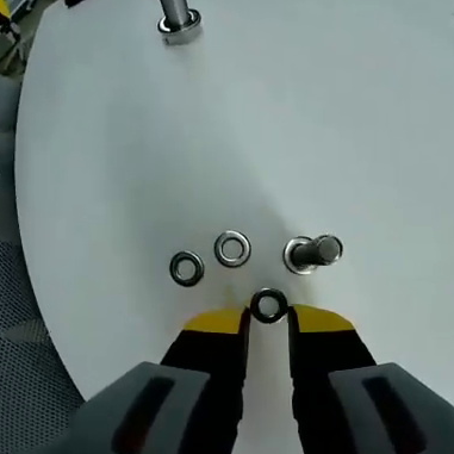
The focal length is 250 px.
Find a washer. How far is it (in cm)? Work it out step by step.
Location: (231, 235)
Edges: (232, 230), (232, 267)
Size in pixels = 267 - 230 = 37 px
Actual size: about 2.0 cm
Distance from the camera = focal length * actual size / size in pixels = 250 * 2.0 / 37 = 13.5 cm
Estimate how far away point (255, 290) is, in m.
0.13
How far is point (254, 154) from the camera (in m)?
0.15
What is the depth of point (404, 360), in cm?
11.3
